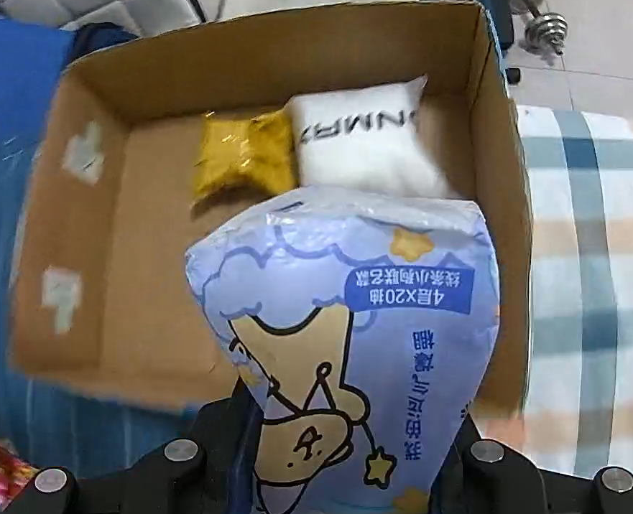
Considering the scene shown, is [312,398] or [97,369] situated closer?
[312,398]

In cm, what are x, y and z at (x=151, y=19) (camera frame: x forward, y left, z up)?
(77.0, 34.2, 48.6)

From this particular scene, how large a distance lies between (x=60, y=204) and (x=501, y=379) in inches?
13.18

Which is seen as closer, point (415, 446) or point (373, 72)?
point (415, 446)

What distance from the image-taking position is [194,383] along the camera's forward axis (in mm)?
302

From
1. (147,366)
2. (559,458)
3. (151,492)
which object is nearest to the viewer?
(151,492)

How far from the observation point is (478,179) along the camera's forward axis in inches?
11.70

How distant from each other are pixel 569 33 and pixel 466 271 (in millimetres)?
1401

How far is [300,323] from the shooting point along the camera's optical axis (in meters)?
0.07

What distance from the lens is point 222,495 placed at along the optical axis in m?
0.07

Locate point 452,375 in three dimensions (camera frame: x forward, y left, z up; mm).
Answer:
(70, -23, -20)

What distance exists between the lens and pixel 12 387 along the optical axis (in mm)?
366

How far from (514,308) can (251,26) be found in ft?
0.79

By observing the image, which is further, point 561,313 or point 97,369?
point 97,369

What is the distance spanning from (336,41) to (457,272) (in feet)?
0.86

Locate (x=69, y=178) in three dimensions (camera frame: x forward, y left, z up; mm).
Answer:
(318, 202, 64)

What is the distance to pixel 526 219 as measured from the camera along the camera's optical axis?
20.1cm

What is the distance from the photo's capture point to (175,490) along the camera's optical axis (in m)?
0.07

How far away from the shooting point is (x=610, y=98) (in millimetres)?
986

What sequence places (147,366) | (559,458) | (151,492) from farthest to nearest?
(147,366), (559,458), (151,492)

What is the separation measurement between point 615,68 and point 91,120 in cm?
133.5

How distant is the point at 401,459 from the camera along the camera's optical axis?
76mm

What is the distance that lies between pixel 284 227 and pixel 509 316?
180 millimetres
